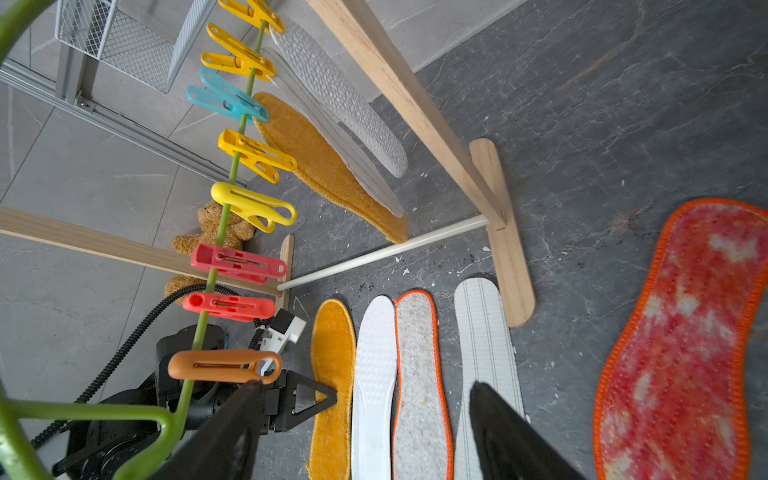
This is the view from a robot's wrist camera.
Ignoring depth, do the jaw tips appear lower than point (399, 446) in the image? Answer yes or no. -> No.
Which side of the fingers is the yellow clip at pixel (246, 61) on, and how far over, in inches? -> Left: 4.0in.
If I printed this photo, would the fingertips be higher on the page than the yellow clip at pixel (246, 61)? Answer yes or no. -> No.
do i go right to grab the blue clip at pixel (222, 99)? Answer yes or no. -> No.
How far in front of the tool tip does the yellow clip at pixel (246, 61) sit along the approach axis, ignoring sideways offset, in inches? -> 7.5in.
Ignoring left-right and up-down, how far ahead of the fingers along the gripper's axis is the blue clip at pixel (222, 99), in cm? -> 16.2cm.
